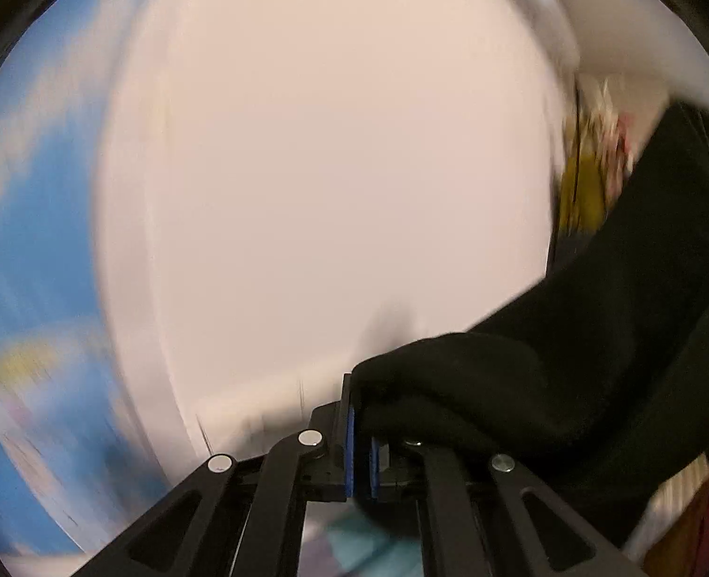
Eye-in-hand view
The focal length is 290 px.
Pixel (155, 419) lies at roughly 15.8 cm from the camera.
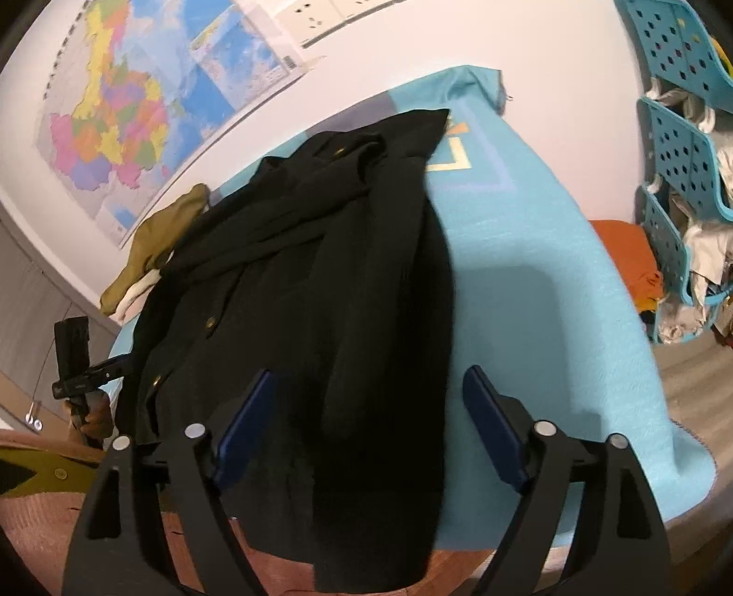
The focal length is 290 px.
Pixel (568, 358) lies at roughly 9.7 cm from the camera.
